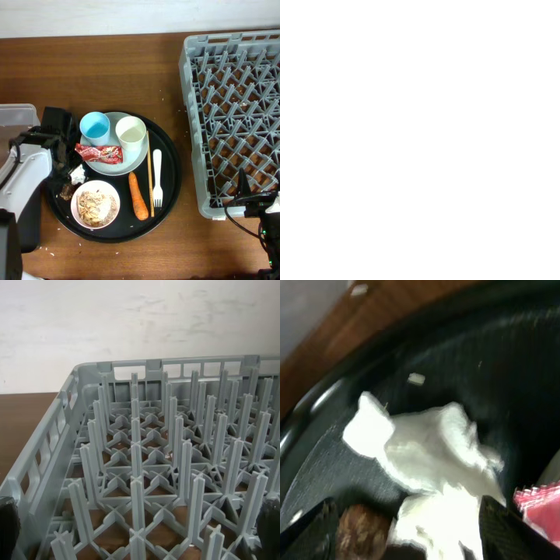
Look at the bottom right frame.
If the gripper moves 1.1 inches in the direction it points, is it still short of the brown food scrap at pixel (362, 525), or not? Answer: No.
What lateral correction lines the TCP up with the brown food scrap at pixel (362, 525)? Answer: 2.3 centimetres left.
